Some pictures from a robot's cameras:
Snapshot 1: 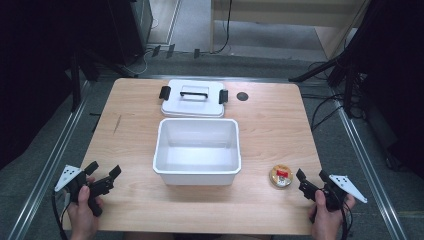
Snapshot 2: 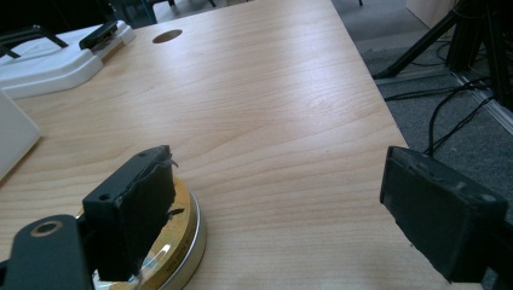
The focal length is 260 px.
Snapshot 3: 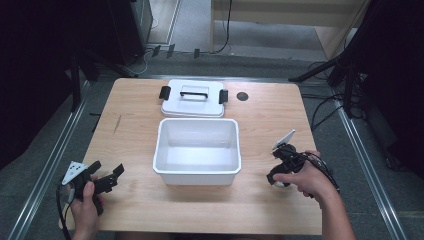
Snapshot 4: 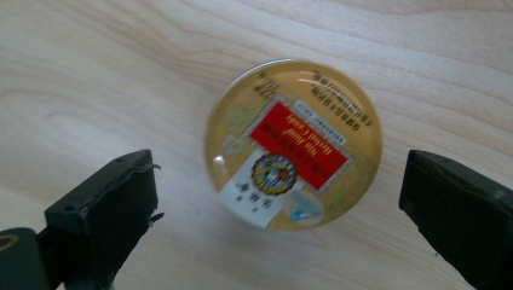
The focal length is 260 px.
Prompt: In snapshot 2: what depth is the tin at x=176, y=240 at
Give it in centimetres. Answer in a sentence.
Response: The tin at x=176, y=240 lies at roughly 11.5 centimeters from the camera.

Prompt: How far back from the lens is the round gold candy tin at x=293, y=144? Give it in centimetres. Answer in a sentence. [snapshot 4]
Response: In camera coordinates, the round gold candy tin at x=293, y=144 has a depth of 9.7 centimeters.

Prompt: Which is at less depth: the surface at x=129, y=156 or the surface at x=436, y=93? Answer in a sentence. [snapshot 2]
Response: Comparing the surface at x=129, y=156 and the surface at x=436, y=93, the smaller distance from the camera belongs to the surface at x=129, y=156.

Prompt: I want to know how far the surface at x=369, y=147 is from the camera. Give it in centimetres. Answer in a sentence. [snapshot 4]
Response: The surface at x=369, y=147 has a depth from the camera of 10.0 centimeters.

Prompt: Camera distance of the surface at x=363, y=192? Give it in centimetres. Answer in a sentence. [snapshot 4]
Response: The z-distance from the camera to the surface at x=363, y=192 is 10.6 centimeters.

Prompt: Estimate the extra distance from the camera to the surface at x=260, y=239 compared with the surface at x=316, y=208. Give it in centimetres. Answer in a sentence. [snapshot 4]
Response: From the viewpoint, the surface at x=260, y=239 is farther than the surface at x=316, y=208 by approximately 3.4 centimeters.

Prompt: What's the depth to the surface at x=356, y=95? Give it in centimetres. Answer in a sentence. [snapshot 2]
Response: The distance from the camera to the surface at x=356, y=95 is 19.6 centimeters.

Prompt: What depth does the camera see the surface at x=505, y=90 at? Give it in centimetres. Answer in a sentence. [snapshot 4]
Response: The range from the camera to the surface at x=505, y=90 is 11.9 centimeters.

